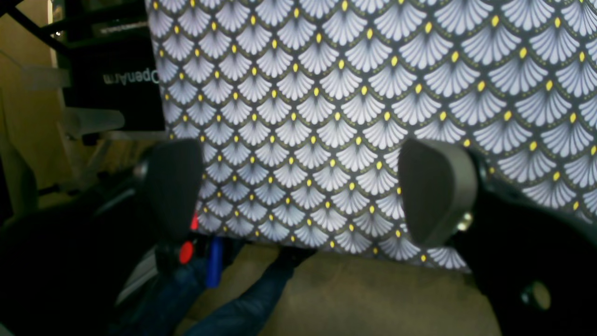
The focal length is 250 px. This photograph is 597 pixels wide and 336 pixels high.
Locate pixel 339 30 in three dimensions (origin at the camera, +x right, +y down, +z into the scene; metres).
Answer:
(0.028, -0.107, 0.192)

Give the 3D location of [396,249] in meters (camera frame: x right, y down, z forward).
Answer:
(0.082, 0.069, 0.220)

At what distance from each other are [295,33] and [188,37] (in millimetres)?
103

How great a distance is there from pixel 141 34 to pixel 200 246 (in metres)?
0.734

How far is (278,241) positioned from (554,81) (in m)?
0.245

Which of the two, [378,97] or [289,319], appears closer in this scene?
[378,97]

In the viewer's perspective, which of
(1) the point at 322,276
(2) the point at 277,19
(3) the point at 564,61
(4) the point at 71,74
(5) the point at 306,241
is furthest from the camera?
(1) the point at 322,276

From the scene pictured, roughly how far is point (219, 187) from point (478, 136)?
0.756 feet

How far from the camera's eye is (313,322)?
1.237m

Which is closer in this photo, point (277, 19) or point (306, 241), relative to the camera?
point (277, 19)

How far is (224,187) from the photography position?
25.9 cm

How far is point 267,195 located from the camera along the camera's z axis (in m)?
0.246

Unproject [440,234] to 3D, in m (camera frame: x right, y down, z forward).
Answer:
(0.039, 0.018, 0.071)

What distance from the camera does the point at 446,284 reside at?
3.291 ft

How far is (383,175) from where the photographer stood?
0.684 ft

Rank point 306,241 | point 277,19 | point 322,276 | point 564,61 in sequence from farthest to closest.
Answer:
point 322,276
point 306,241
point 277,19
point 564,61

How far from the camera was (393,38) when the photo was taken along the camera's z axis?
0.182 metres

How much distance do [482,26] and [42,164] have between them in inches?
78.30

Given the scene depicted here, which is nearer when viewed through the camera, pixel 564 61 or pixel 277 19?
pixel 564 61

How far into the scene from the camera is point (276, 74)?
215 millimetres

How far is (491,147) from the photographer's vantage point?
18.0 centimetres

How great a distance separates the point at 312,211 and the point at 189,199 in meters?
0.159

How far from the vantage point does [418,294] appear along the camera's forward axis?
1.045m
